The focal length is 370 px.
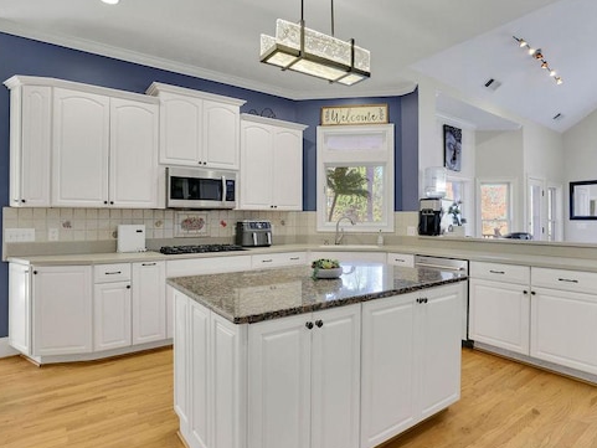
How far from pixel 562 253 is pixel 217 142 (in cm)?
352

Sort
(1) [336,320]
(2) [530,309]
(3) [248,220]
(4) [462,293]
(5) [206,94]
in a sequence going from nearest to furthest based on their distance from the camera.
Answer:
(1) [336,320] < (4) [462,293] < (2) [530,309] < (5) [206,94] < (3) [248,220]

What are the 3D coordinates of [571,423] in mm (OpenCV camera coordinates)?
(1663, 1218, 2244)

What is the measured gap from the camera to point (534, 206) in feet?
23.7

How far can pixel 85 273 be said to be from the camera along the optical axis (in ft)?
10.1

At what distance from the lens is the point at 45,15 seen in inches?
123

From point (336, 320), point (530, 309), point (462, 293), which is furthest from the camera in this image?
point (530, 309)

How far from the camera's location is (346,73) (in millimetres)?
2014

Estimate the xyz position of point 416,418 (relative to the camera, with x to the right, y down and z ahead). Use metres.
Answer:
(0.66, 1.09, 2.06)

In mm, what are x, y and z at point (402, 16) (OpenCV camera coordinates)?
(897, -1781, 3173)

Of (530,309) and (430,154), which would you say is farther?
(430,154)

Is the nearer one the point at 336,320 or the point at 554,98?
the point at 336,320

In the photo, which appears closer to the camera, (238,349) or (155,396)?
(238,349)

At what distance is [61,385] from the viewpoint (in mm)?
2757

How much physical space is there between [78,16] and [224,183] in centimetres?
190

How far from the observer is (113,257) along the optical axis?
3.29 meters

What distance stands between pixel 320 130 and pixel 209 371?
12.8ft

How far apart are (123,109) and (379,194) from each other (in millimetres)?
3163

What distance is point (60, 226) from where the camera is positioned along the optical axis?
3.49 m

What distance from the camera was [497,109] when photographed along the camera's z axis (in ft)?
19.9

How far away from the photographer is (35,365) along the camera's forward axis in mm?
3114

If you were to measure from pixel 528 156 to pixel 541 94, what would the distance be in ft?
3.81

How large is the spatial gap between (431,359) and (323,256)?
94.8 inches
